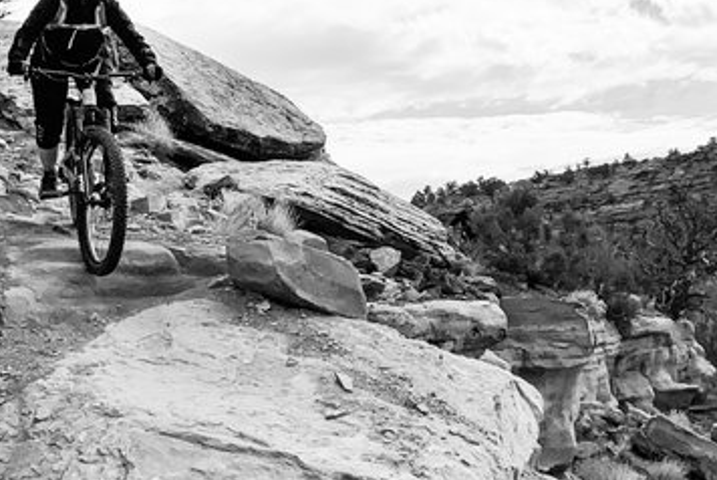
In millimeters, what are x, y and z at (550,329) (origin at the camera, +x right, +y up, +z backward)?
(2724, -1261, -11759)

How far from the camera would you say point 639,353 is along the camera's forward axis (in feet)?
53.9

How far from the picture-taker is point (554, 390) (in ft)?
38.8

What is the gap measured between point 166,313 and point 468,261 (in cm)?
638

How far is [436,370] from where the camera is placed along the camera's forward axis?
24.8 ft

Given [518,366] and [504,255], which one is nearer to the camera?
[518,366]

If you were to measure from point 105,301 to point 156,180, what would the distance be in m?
3.70

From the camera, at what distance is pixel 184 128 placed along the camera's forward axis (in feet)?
43.6

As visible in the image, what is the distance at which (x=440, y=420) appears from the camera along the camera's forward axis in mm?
6736

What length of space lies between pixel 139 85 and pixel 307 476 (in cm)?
1004

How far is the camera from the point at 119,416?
5.63 meters

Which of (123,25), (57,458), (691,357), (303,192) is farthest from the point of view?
(691,357)

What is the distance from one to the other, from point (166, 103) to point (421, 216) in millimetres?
4240

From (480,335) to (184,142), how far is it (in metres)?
5.54

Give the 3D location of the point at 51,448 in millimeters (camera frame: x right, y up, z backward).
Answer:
(-1793, -1235, -5286)

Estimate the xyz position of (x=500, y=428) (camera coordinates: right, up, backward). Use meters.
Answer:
(1.22, -1.59, -7.13)

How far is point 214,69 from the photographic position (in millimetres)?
14445

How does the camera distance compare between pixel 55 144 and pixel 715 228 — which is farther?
pixel 715 228

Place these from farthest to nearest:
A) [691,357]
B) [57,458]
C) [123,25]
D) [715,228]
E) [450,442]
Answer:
[715,228], [691,357], [123,25], [450,442], [57,458]

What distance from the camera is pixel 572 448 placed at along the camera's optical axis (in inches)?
429

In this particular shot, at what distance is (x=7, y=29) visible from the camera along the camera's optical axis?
52.3 feet

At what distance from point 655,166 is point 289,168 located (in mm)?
48897

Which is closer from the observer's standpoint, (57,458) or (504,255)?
(57,458)
